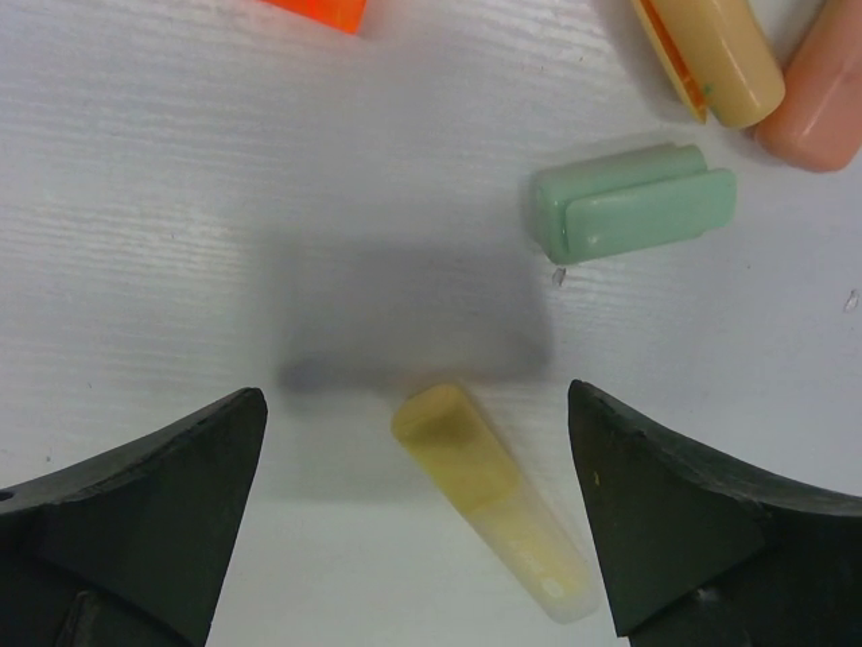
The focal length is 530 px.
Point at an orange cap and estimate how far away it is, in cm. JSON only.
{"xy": [345, 20], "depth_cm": 10.9}
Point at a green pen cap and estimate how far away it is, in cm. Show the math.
Position in the image: (656, 196)
Opposite edges: (539, 221), (735, 179)
Apparent size = √((735 − 539)² + (221 − 179)²) = 200 px
Actual size ≈ 4.7 cm
Depth = focal length × actual size / apparent size = 530 × 4.7 / 200 = 12.5 cm
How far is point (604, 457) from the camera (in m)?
0.116
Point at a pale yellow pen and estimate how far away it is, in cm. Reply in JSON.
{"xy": [438, 425], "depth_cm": 15.1}
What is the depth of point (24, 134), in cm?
12.4
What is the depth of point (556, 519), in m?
0.194
